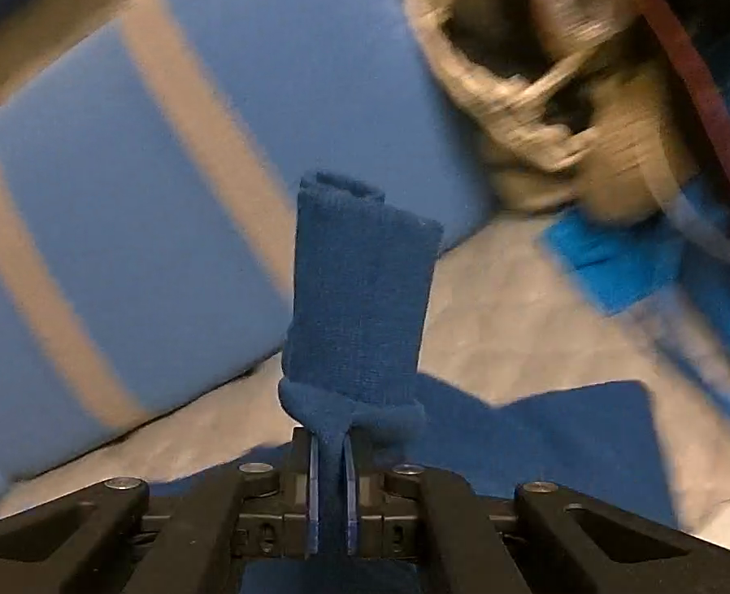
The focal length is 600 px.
Find the depth of point x=366, y=105. I need it in millimetres. No need to be exact. Digits only.
475
I want to know how far point x=249, y=239 is from the camera. I need it in millimetres. No need to be exact. Digits only.
498
Point x=249, y=239 to point x=36, y=307, how far, in millimetres? No need to be exact. Digits only.
212
For this image, determine the depth of point x=100, y=259. I need it in millimetres. No need to be exact. Digits only.
493
In this picture, how far from the camera is point x=36, y=307, in millimetres? No need to be exact. Digits only.
502
